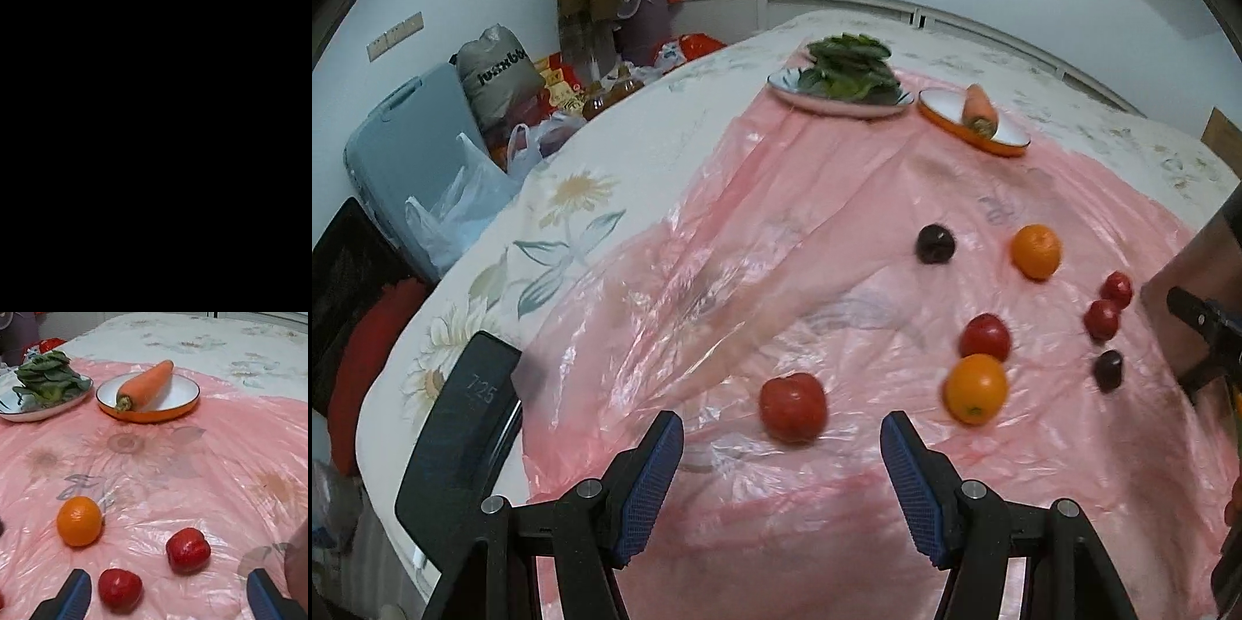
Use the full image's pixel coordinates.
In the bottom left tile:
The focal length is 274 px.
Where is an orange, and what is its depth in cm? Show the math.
Position in the image: (80, 521)
Edge pixels: (70, 498), (89, 546)
Apparent span = √((89 - 70)² + (546 - 498)²) = 52 px
Actual span ≈ 4.6 cm
Distance from the camera = focal length × actual span / apparent span = 274 × 4.6 / 52 = 24.2 cm
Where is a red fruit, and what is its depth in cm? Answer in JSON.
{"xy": [120, 588], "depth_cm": 18.1}
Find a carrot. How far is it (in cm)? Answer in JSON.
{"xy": [148, 384], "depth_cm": 39.4}
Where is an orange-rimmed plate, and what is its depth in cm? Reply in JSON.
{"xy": [177, 405], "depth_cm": 40.1}
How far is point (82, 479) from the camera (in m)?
0.29
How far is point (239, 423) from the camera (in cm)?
38.4
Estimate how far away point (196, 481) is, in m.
0.29
